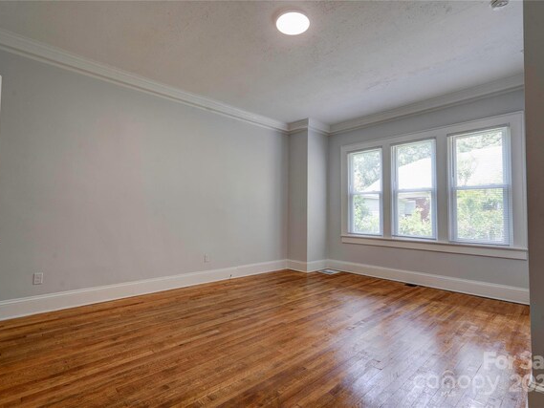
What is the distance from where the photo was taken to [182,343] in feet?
7.90

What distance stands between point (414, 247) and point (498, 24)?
3.05 meters

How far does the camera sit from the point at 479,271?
3818 mm

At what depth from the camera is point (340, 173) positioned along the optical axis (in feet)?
18.1

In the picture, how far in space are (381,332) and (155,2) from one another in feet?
11.7

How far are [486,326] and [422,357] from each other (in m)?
1.13

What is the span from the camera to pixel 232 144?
4828mm

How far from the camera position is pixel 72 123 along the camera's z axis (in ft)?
10.8

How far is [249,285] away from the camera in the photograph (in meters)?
4.33

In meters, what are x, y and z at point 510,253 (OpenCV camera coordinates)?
(3.09, 0.64, 3.57)

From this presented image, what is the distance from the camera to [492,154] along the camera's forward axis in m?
3.79

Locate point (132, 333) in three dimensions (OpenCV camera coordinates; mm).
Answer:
(-1279, 1193, 2583)

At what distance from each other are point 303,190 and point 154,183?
268 cm

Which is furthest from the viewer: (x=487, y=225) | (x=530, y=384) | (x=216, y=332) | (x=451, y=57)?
(x=487, y=225)

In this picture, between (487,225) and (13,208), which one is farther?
(487,225)

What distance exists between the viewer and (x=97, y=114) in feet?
11.4

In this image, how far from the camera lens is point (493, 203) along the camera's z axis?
12.3 ft

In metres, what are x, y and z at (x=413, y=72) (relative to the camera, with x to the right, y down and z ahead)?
(1.78, -1.66, 3.48)

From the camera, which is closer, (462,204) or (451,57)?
(451,57)

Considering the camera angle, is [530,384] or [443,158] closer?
[530,384]

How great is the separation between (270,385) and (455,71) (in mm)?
3999

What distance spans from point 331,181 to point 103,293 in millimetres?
4274

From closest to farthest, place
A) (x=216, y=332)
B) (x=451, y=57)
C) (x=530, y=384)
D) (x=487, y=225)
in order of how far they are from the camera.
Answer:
1. (x=530, y=384)
2. (x=216, y=332)
3. (x=451, y=57)
4. (x=487, y=225)
